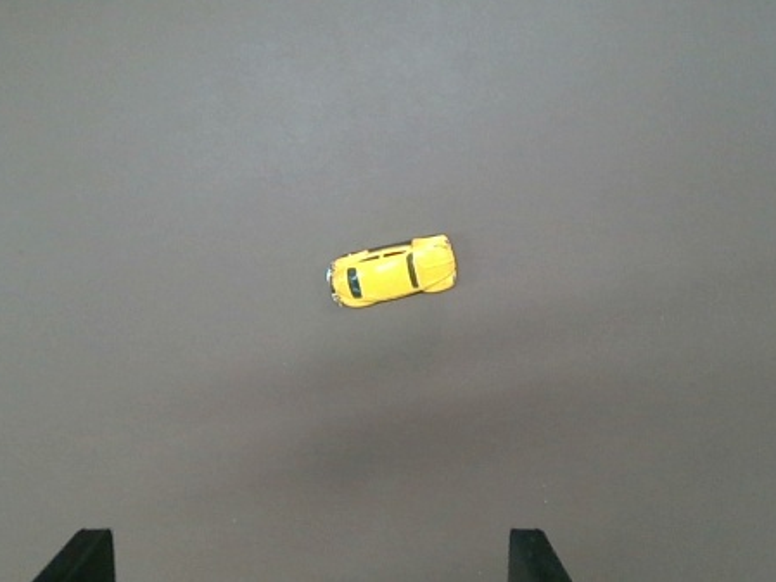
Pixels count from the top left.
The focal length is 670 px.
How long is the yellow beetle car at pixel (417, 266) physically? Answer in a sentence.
My estimate is 0.109 m.
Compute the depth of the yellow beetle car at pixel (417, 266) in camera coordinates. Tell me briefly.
Looks like 0.555 m.
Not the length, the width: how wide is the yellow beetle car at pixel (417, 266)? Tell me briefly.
Maybe 0.045 m.
